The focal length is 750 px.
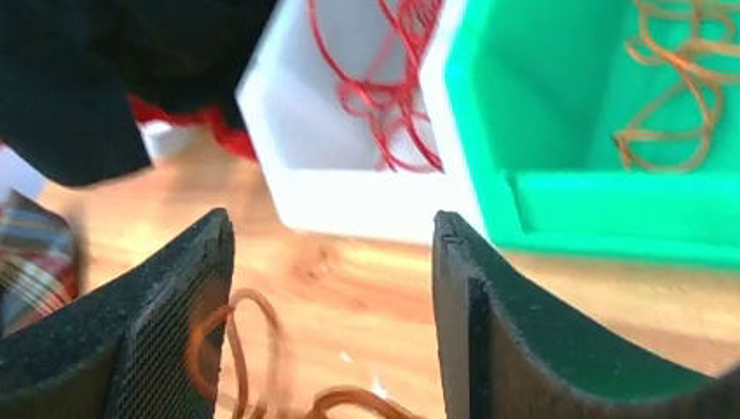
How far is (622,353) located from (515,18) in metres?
0.188

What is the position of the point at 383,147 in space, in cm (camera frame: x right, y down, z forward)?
(0.6, -3.0, 35.8)

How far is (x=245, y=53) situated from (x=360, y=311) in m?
0.158

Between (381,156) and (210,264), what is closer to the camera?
(210,264)

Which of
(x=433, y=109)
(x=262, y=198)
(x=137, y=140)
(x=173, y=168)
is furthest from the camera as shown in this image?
(x=173, y=168)

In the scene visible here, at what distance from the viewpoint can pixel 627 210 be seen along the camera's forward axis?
0.725 ft

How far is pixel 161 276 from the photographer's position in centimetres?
10.8

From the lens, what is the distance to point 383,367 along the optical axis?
1.033 ft

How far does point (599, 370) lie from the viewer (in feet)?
0.247

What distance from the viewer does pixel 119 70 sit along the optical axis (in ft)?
1.072

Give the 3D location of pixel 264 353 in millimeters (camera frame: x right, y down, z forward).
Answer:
(-51, 69, 369)

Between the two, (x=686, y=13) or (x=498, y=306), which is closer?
(x=498, y=306)

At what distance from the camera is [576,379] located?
70 millimetres

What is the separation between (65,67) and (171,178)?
0.720 ft

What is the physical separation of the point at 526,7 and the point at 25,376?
220 mm

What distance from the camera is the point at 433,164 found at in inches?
13.23

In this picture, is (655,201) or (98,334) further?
(655,201)

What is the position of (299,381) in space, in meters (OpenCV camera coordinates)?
(-0.032, 0.076, 0.345)

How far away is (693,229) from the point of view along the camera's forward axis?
0.209 metres

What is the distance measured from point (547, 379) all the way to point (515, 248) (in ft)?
0.636

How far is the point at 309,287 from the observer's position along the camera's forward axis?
368 mm

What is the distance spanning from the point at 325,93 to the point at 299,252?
0.085 metres

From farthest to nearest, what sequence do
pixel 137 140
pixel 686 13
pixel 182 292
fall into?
pixel 137 140 → pixel 686 13 → pixel 182 292
